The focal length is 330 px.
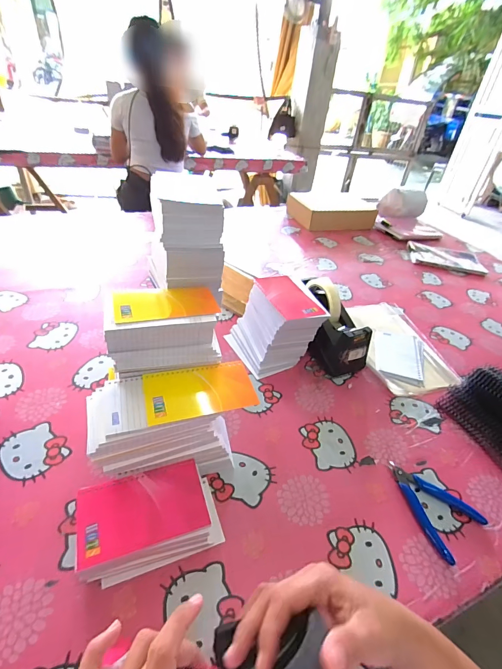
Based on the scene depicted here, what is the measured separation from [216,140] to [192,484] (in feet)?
8.562

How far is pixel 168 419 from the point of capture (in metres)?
0.378

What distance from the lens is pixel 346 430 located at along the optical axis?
519 millimetres

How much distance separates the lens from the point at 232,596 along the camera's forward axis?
34.5 cm

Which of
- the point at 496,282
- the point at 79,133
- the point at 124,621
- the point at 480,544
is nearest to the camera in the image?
the point at 124,621

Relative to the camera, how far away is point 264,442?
486mm

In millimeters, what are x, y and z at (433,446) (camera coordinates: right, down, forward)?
(282, 173, 513)

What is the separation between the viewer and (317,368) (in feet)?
2.034

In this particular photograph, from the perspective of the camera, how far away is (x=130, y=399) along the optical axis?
1.270 feet

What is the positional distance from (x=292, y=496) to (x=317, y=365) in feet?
0.849

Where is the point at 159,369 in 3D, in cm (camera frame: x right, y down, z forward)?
(-11.9, 4.5, 43.3)

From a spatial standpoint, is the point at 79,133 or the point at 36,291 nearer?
the point at 36,291

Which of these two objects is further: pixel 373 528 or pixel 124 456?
pixel 373 528

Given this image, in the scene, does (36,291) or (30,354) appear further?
(36,291)

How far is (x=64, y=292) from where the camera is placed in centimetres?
73.6

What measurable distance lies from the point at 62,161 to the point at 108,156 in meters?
0.228

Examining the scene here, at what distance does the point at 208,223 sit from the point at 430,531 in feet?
1.568

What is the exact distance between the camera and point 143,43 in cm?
133.0

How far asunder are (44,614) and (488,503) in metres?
0.536

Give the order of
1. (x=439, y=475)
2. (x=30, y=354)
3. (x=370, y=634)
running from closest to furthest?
(x=370, y=634), (x=439, y=475), (x=30, y=354)

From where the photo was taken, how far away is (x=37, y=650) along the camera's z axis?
0.299 meters

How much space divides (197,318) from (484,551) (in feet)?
1.472

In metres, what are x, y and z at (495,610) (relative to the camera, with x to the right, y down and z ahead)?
(0.779, 0.880, 1.061)
